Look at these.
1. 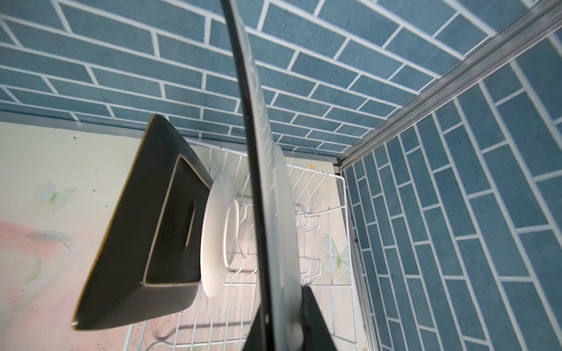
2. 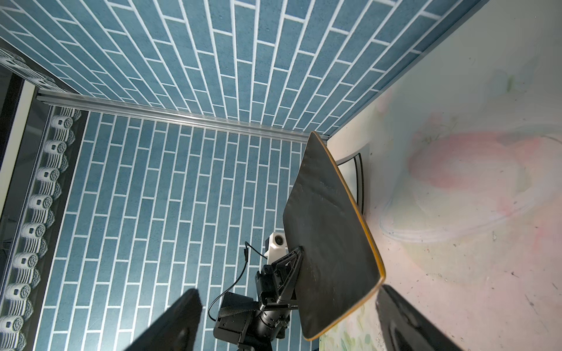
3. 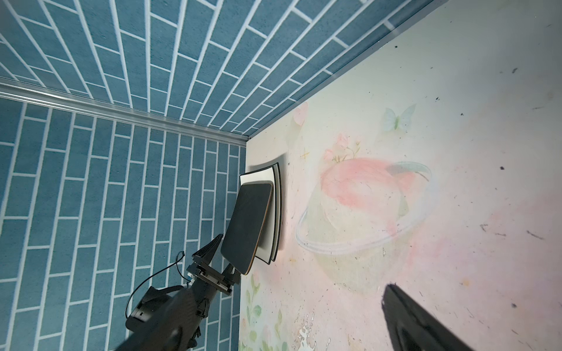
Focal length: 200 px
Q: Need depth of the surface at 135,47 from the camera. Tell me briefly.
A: Maybe 34.9 centimeters.
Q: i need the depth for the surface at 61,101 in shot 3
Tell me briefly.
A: 49.3 centimeters.
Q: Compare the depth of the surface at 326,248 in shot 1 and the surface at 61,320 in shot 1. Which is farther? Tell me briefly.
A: Farther: the surface at 326,248 in shot 1
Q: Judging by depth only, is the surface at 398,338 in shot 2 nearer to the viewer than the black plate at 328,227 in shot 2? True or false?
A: true
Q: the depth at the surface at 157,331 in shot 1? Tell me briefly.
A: Roughly 31.8 centimeters from the viewpoint.
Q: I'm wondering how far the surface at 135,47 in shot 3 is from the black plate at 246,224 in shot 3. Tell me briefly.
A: roughly 39.9 centimeters
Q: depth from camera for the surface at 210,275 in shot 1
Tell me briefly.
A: I'd estimate 25.0 centimeters.
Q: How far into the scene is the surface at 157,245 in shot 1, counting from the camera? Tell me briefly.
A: It's roughly 20.6 centimeters from the lens.
